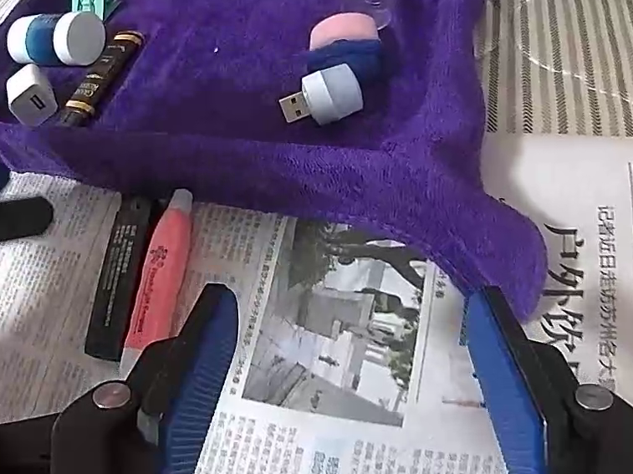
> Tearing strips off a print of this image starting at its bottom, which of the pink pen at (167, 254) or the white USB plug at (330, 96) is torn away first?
The pink pen.
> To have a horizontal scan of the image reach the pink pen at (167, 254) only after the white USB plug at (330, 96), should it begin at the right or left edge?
Right.
